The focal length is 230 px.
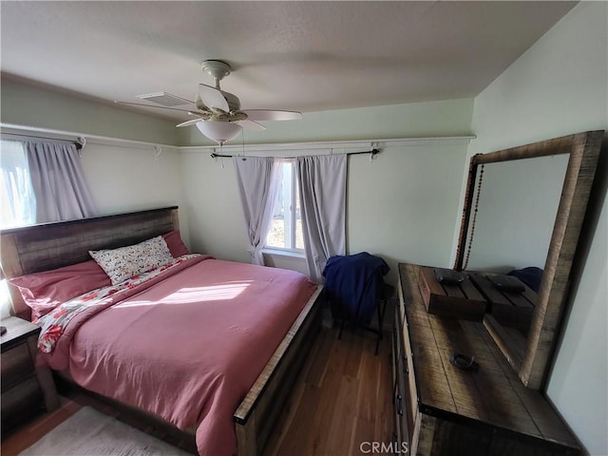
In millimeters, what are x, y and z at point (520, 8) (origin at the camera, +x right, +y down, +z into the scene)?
(872, -887, 944)

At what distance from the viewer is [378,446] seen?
149cm

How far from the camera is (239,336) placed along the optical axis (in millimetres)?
1512

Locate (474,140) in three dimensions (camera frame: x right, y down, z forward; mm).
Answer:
(1471, -758, 2020)

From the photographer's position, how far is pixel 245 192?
9.79 ft

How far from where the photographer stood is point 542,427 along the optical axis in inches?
29.7

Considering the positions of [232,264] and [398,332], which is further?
[232,264]

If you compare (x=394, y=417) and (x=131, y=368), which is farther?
(x=394, y=417)

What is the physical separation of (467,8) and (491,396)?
1511mm

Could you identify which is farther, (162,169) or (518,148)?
(162,169)

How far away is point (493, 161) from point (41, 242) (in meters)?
3.39

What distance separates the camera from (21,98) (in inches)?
71.9

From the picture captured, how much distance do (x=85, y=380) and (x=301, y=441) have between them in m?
1.46

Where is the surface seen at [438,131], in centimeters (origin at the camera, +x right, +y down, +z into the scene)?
(127, -91, 221)

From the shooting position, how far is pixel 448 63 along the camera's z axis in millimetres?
1438

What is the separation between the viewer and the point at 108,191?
2494 millimetres

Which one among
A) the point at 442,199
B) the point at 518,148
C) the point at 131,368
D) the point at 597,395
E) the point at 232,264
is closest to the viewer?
the point at 597,395

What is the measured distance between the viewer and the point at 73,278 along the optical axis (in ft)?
6.51

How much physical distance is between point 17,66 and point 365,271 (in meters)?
2.92

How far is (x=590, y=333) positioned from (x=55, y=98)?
360 cm

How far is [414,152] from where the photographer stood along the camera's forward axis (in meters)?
2.27

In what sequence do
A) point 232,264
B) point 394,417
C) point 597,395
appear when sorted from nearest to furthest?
point 597,395 → point 394,417 → point 232,264

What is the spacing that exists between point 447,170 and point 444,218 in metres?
0.46
